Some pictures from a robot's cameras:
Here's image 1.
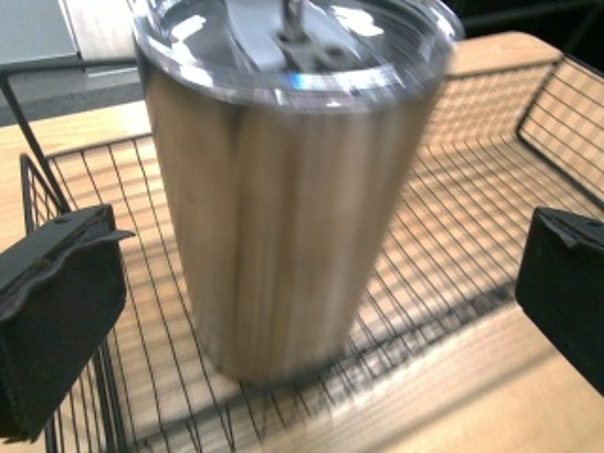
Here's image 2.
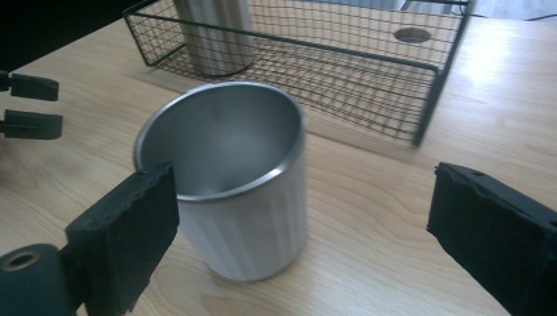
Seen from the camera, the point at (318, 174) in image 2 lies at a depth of 249 mm.
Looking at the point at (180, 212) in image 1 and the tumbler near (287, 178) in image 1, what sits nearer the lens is the tumbler near (287, 178) in image 1.
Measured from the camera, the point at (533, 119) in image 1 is 390 mm away.
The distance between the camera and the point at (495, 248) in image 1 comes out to 281 mm.
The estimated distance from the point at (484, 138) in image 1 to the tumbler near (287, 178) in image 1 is 314 mm.
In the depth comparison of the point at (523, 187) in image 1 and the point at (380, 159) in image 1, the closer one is the point at (380, 159) in image 1.
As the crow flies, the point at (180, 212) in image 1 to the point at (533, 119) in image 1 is 377 mm.
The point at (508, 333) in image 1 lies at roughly 239 mm from the camera.
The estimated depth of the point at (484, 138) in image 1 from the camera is 363 mm.
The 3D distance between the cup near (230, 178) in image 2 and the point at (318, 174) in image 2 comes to 83 mm.
